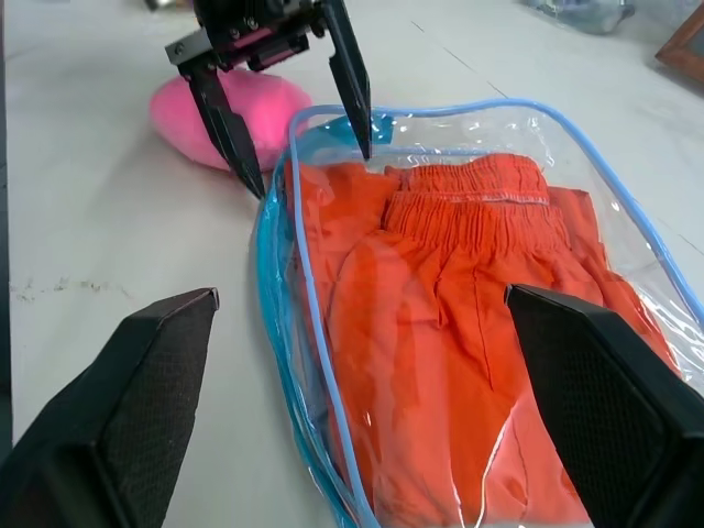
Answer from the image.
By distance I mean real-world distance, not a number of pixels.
Euclidean point (200, 133)–point (359, 276) ... 12.1 cm
point (436, 216) farther than point (248, 468) by ... 6.3 cm
point (682, 111) / point (248, 468) distance ... 54.2 cm
camera depth of point (359, 276) ... 20.1 cm
distance from camera to point (155, 227) ... 23.2 cm
distance from camera to point (195, 327) ... 8.9 cm
distance camera to point (682, 111) ... 45.0 cm
point (200, 133) depth ... 23.7 cm
